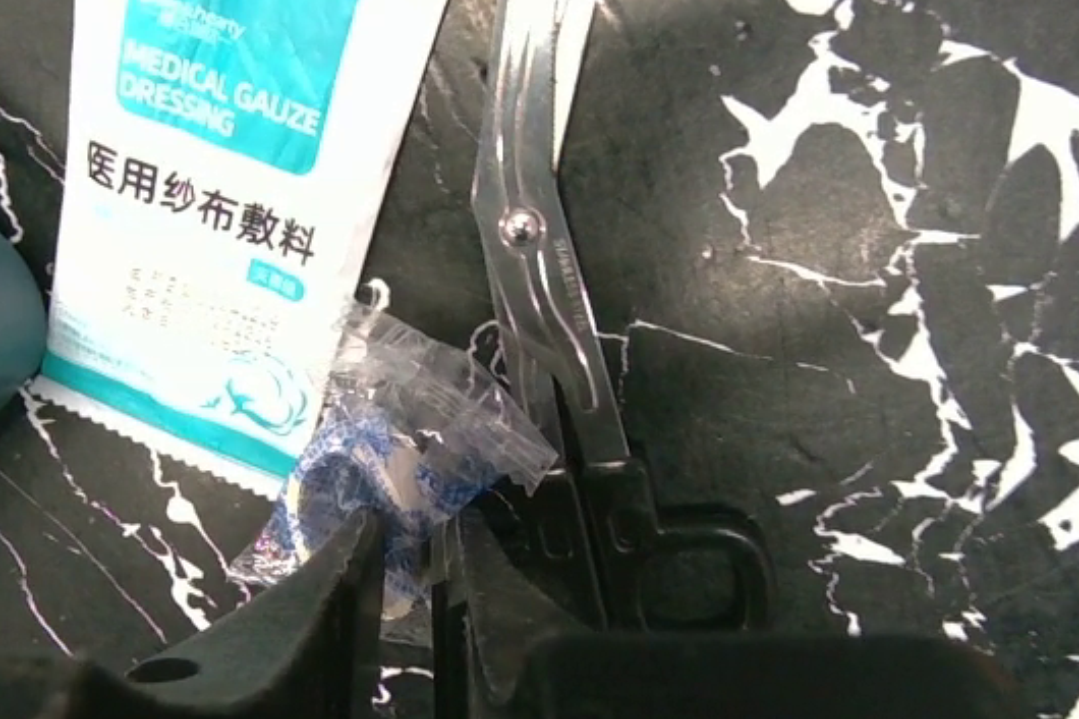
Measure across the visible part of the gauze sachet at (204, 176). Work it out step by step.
Actual span ~ 5.8 cm
Opposite edges: (68, 134), (371, 228)
Apparent span = sqrt((371 - 68)**2 + (228 - 134)**2) = 317 px
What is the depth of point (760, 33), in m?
0.115
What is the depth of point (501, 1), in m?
0.120
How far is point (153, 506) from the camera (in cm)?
17.5
